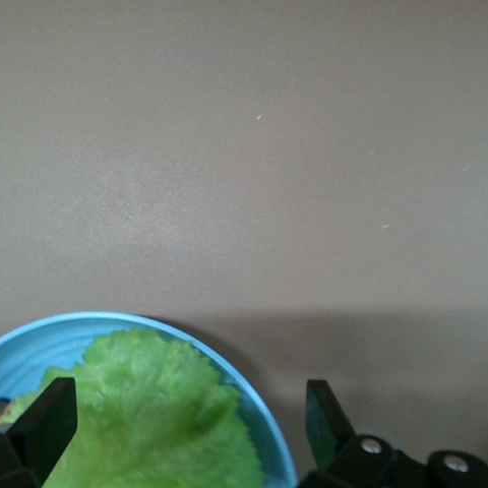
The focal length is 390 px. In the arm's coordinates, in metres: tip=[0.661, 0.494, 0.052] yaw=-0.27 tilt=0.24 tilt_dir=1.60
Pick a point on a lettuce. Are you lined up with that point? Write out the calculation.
Lettuce: at (163, 417)
Where the gripper would land: (203, 373)
Offset right in the picture ≈ -0.018 m
Offset up in the picture ≈ -0.017 m
Picture right, in the arm's axes = (cos(yaw), sin(yaw)) = (cos(-0.27), sin(-0.27)) = (0.964, -0.267)
Picture up, in the arm's axes = (-sin(yaw), cos(yaw)) = (0.267, 0.964)
Move = offset right × picture right + offset up × picture up = -0.018 × (0.964, -0.267) + (-0.017) × (0.267, 0.964) = (-0.022, -0.012) m
New position = tip + move = (0.661, 0.494) + (-0.022, -0.012) = (0.639, 0.482) m
Length of the move = √((-0.022)² + (-0.012)²) = 0.025 m
Lined up (within 0.02 m)? 0.025 ≥ 0.02, so no
